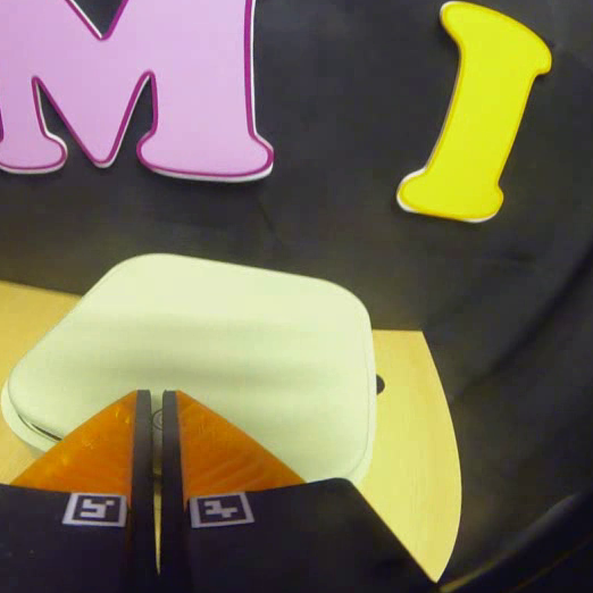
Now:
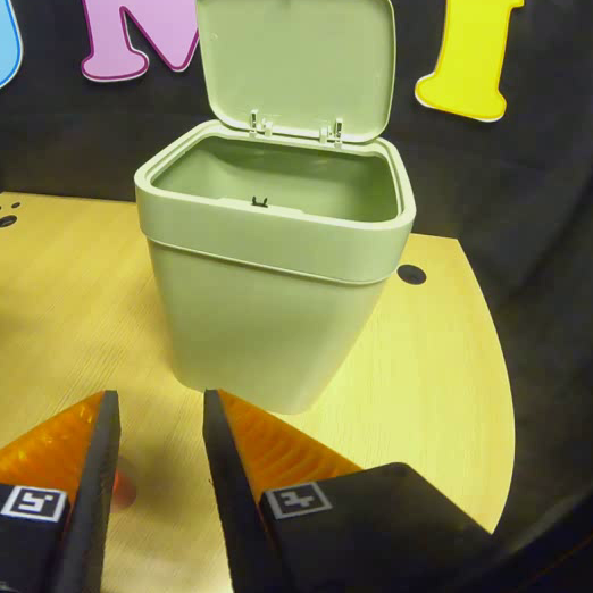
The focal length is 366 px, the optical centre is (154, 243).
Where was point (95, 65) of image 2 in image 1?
[6, 151]
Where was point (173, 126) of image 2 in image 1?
[98, 224]
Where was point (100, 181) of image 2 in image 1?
[29, 270]
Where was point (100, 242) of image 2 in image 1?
[27, 339]
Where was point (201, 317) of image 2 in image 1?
hidden
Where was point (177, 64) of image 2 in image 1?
[101, 156]
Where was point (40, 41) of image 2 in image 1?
out of view
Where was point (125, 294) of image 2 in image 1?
hidden
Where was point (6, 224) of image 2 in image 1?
out of view
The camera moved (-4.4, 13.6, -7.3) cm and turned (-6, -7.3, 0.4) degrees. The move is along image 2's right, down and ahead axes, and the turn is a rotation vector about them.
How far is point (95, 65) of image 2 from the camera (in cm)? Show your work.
Same point in image 1: (6, 151)
Lens distortion: too large to triangulate
Estimated depth ≈ 51.4 cm
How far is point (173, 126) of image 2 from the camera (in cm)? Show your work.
Same point in image 1: (98, 224)
Lens distortion: too large to triangulate
Estimated depth ≈ 57.5 cm
